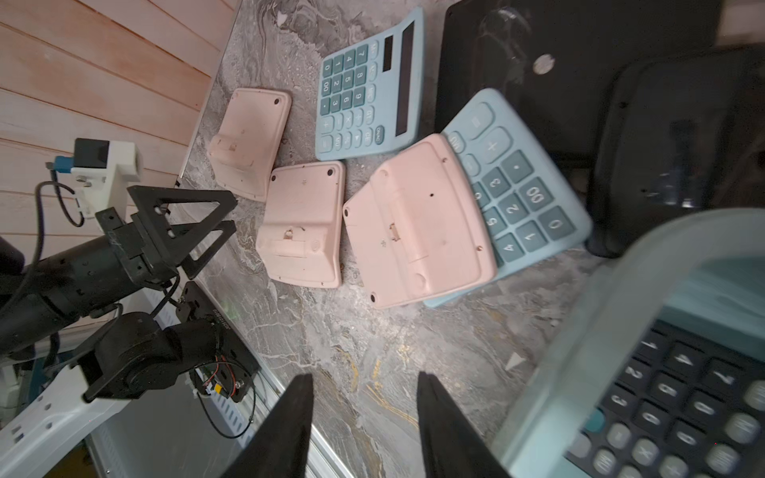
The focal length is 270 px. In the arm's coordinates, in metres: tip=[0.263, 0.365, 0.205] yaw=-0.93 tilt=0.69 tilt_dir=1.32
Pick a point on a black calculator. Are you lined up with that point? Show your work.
Black calculator: at (682, 414)
Spot straight below the gripper: (457, 302)
Gap right in the picture ≈ 0.141 m
Gap up in the picture ≈ -0.047 m
Picture right, in the arm's axes = (cos(yaw), sin(yaw)) = (cos(-0.93), sin(-0.93)) = (0.598, -0.802)
Picture up, in the arm's axes = (-sin(yaw), cos(yaw)) = (0.802, 0.598)
Move = gap right × picture right + gap up × picture up = 0.141 × (0.598, -0.802) + (-0.047) × (0.802, 0.598) = (0.047, -0.141) m
Target = tip + move = (0.263, 0.365) + (0.047, -0.141) = (0.310, 0.224) m
Distance to move = √(0.047² + (-0.141)²) = 0.149 m
Lined up (within 0.02 m)? 0.149 ≥ 0.02, so no
